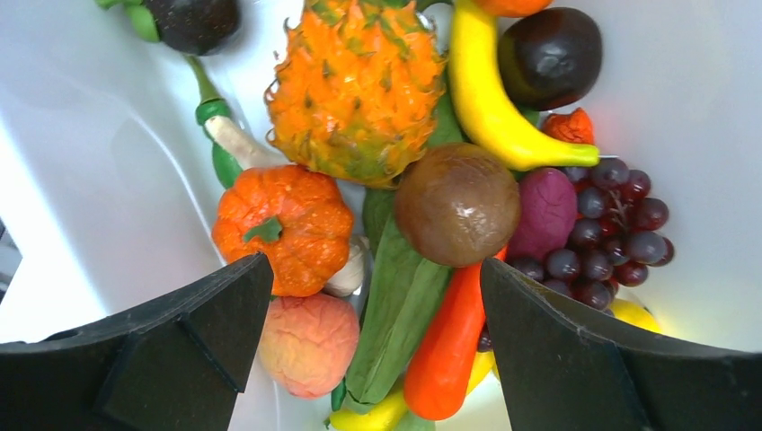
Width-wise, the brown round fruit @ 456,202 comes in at 7.2 cm.
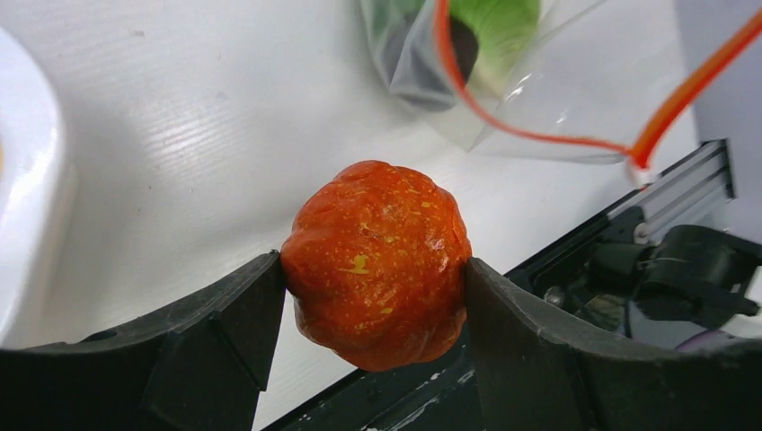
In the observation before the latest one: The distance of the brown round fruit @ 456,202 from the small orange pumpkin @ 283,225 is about 9.6 cm.
